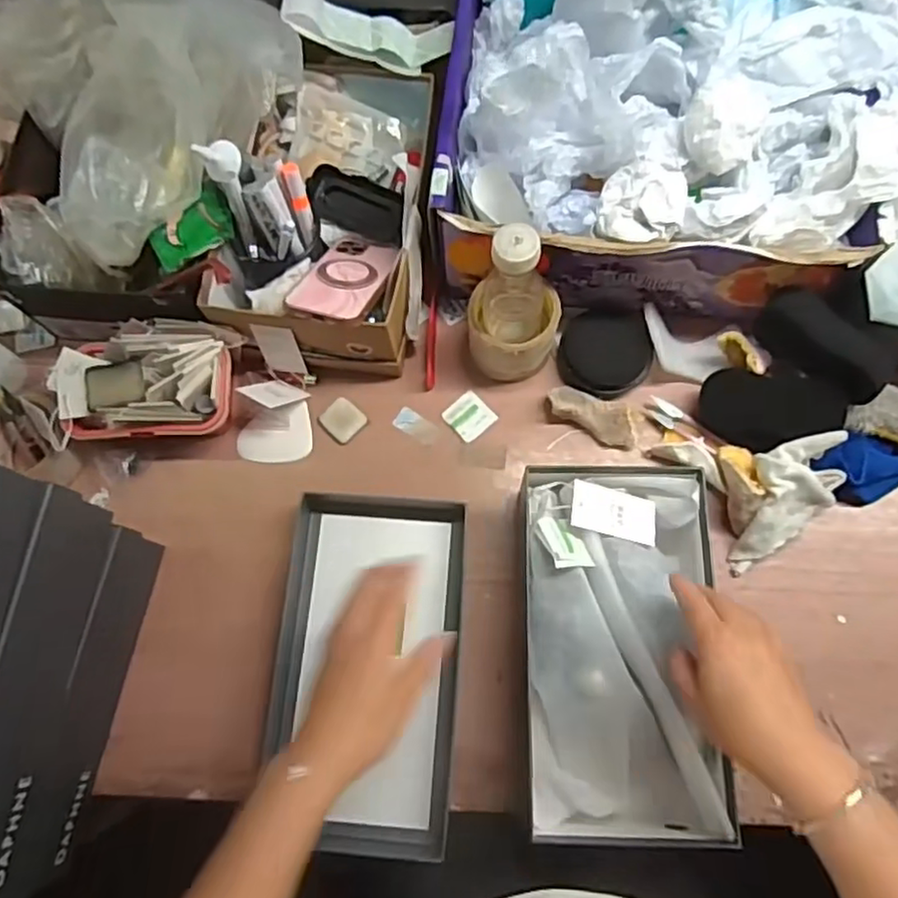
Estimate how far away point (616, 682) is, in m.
0.52
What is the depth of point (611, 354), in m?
0.66
